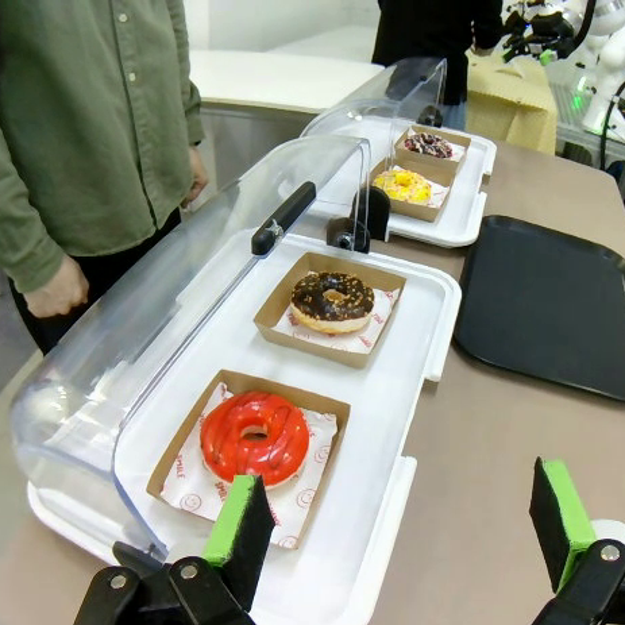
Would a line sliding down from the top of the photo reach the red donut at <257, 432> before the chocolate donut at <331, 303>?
no

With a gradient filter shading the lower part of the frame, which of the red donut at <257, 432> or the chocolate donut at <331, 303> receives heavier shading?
the red donut

